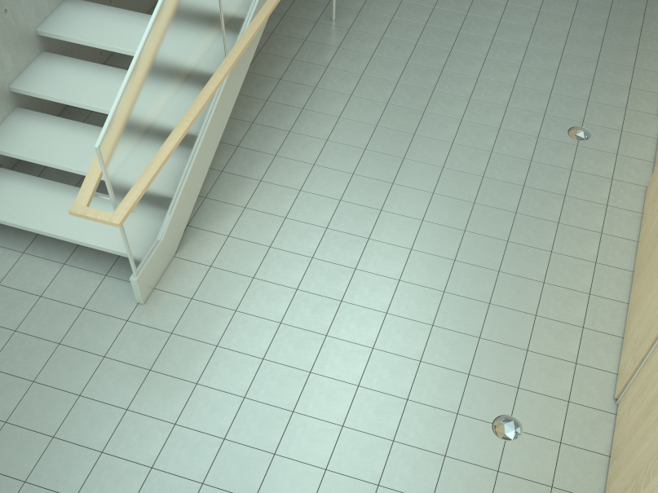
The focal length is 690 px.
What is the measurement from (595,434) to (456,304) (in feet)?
4.26

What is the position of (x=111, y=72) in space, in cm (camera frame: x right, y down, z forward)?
(-163, -123, 584)

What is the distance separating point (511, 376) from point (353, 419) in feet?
3.55

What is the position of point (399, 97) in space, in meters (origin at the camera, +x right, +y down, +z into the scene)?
(0.60, -1.20, 6.59)

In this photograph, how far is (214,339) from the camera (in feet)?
15.1

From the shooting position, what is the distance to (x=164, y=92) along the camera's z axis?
4.69 m

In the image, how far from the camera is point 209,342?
4.57 meters

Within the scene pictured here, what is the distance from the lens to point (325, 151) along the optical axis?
604 centimetres

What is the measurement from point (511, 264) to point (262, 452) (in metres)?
2.33

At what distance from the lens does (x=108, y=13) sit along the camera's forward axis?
6096mm

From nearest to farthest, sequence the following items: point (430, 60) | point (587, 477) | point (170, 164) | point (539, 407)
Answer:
point (587, 477) → point (539, 407) → point (170, 164) → point (430, 60)

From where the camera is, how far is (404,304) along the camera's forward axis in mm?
4856

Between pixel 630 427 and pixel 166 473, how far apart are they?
2668 millimetres

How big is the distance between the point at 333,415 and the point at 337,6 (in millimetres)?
4683

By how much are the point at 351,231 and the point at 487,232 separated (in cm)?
101

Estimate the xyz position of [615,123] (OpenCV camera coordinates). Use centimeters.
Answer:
(240, -97, 639)

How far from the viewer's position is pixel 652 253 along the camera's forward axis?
186 inches

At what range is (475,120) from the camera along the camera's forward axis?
251 inches

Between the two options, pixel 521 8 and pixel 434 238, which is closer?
pixel 434 238

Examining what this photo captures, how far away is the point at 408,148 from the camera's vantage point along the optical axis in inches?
240

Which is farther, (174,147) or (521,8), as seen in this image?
(521,8)

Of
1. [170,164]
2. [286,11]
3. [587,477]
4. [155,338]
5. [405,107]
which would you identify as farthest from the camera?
[286,11]

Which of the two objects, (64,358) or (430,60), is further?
(430,60)
